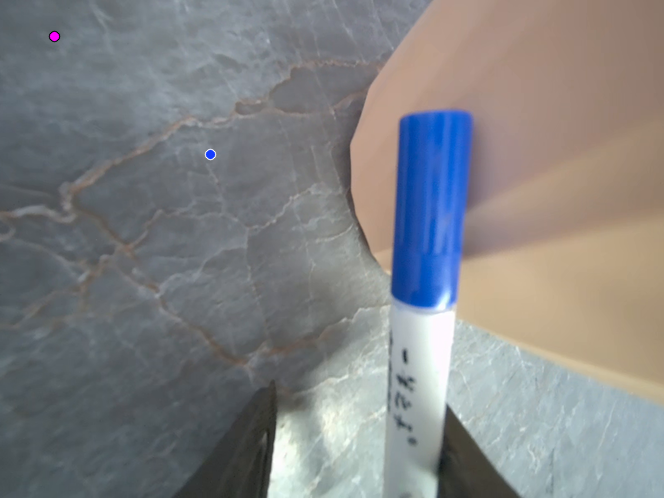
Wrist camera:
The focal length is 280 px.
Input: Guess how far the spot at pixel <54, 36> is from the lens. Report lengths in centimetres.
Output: roughly 7.4 cm
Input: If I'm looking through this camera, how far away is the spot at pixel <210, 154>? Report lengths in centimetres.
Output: roughly 9.1 cm
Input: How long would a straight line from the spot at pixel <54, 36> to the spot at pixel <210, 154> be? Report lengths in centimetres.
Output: roughly 4.3 cm
